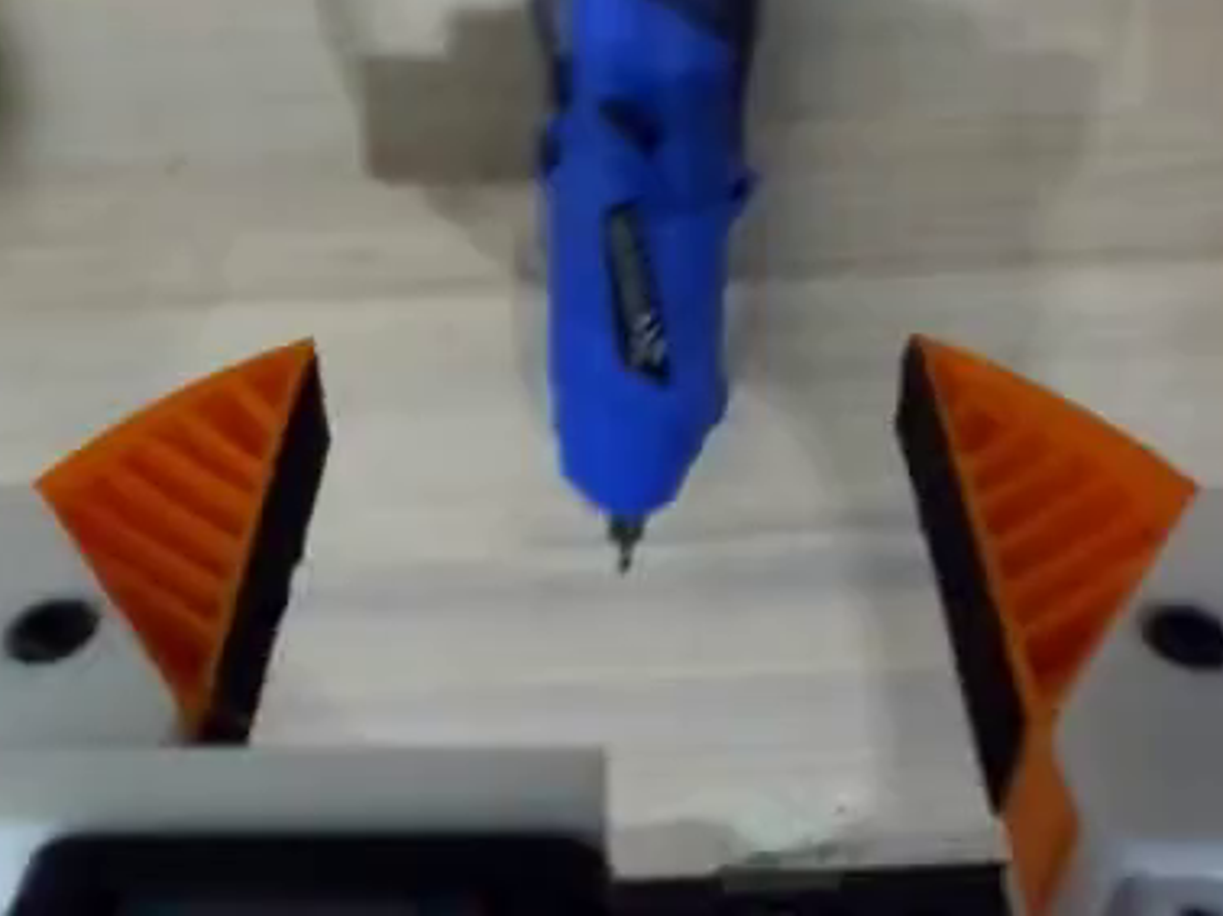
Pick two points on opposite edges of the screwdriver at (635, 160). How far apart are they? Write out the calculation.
Actual size ≈ 5.0 cm
Edge pixels: (541, 160), (745, 160)
Apparent size = 745 - 541 = 204 px
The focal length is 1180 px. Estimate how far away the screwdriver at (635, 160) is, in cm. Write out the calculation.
Distance = focal length · actual size / apparent size = 1180 · 5.0 / 204 = 28.9 cm
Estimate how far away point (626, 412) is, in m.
0.307
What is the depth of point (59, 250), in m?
0.333
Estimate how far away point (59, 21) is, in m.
0.306
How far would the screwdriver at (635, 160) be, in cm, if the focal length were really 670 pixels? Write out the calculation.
Distance = focal length · actual size / apparent size = 670 · 5.0 / 204 = 16.4 cm
